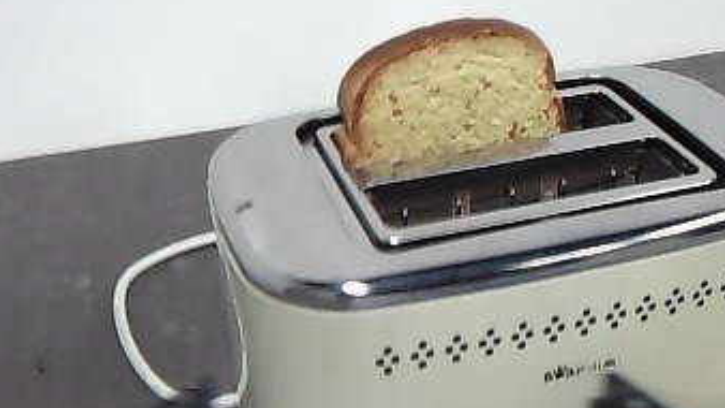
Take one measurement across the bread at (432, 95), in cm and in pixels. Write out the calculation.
True size ≈ 9.7 cm
Edge pixels: (343, 119), (552, 63)
Apparent size = √((552 - 343)² + (119 - 63)²) = 216 px
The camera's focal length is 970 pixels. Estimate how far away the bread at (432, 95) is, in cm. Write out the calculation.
Distance = focal length × true size / apparent size = 970 × 9.7 / 216 = 43.6 cm
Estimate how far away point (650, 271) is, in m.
0.374
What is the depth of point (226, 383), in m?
0.569
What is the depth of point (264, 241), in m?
0.370
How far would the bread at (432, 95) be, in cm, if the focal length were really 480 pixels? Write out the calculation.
Distance = focal length × true size / apparent size = 480 × 9.7 / 216 = 21.6 cm
